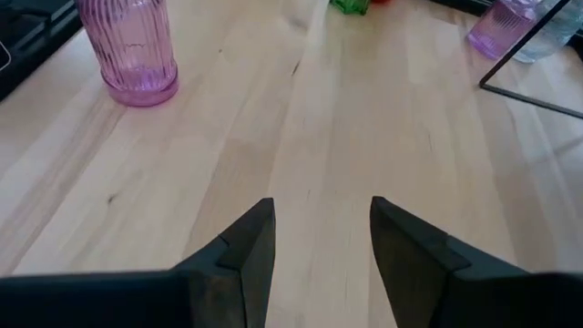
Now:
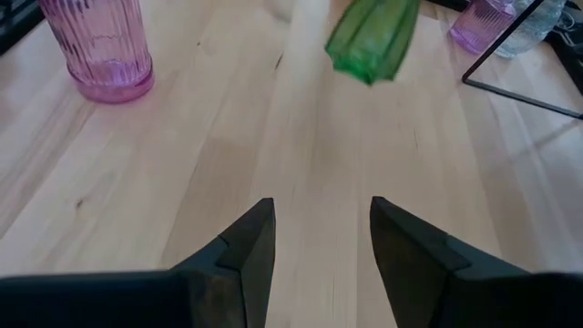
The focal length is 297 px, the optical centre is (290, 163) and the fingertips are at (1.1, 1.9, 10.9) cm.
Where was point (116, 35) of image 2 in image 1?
[146, 44]
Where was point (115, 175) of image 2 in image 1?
[142, 174]
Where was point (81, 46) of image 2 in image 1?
[114, 53]
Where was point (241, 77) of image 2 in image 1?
[260, 83]
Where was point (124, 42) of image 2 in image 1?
[153, 50]
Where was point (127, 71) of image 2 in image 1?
[155, 77]
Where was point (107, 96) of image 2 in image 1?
[135, 100]
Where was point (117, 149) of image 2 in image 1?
[145, 150]
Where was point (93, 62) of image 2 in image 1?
[124, 69]
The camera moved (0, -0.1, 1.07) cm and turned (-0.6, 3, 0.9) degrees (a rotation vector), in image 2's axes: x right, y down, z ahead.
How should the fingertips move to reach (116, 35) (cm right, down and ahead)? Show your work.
Same point in image 1: (146, 44)
Lens distortion: small
With the camera's turn undone = (146, 44) rotated by (0.6, -3, -0.9) degrees = (124, 39)
Parallax in x = 124 - 116 = 8 px, too small to triangulate
Estimated depth ~ 21.4 cm
Right of the camera ~ -12.7 cm
Down from the camera ~ -9.3 cm
Offset = (right, down, depth) - fingertips = (-12.7, -9.3, 21.4) - (1.1, 1.9, 10.9) = (-13.8, -11.2, 10.5) cm
Would the fingertips close on that exact spot? no
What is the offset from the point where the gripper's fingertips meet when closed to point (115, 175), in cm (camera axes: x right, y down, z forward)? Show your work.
Same point in image 1: (142, 174)
Lens distortion: small
With the camera's turn undone = (142, 174) rotated by (0.6, -3, -0.9) degrees = (122, 174)
Parallax in x = 122 - 115 = 7 px, too small to triangulate
Estimated depth ~ 21.9 cm
Right of the camera ~ -13.1 cm
Down from the camera ~ 0.9 cm
Offset = (right, down, depth) - fingertips = (-13.1, 0.9, 21.9) - (1.1, 1.9, 10.9) = (-14.2, -1.0, 11.0) cm
Would the fingertips close on that exact spot? no
